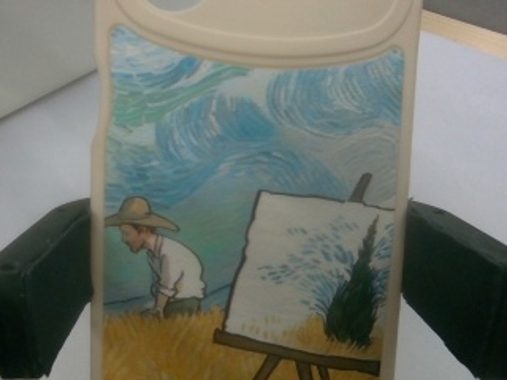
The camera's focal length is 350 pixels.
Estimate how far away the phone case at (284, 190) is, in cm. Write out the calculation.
Physical size: about 6.9 cm
Opposite edges: (92, 190), (406, 190)
Size in pixels = 406 - 92 = 314 px
Depth = focal length * physical size / size in pixels = 350 * 6.9 / 314 = 7.7 cm
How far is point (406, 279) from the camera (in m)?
0.079
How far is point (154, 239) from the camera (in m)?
0.073
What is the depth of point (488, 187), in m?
0.218
